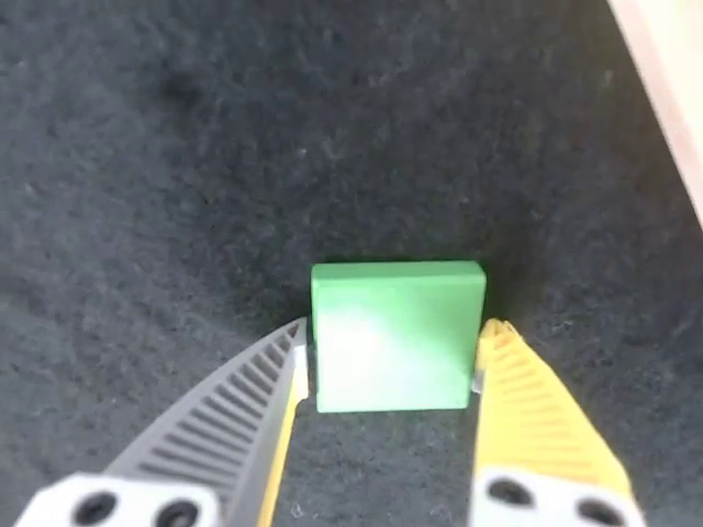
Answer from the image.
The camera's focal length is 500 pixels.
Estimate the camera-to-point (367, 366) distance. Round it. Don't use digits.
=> Ten centimetres
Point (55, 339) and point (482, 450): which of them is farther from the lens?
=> Point (55, 339)
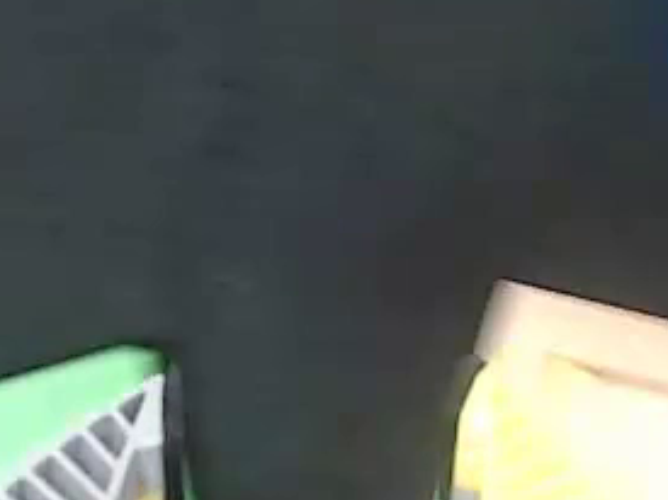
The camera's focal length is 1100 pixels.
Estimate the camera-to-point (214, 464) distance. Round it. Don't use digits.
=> Nineteen centimetres
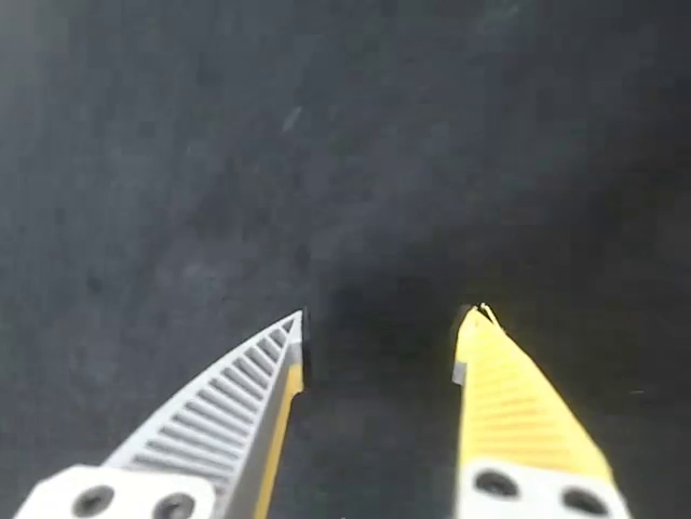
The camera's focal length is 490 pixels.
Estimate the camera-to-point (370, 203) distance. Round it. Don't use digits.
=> Twelve centimetres
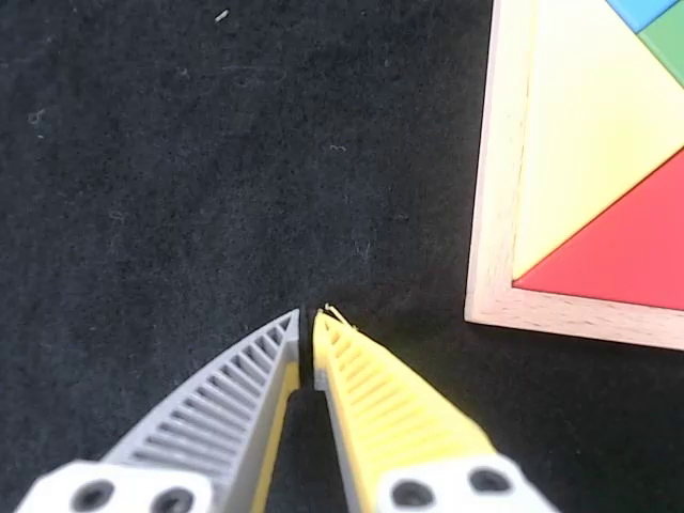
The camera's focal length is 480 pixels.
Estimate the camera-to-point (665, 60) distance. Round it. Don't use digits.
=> Fourteen centimetres
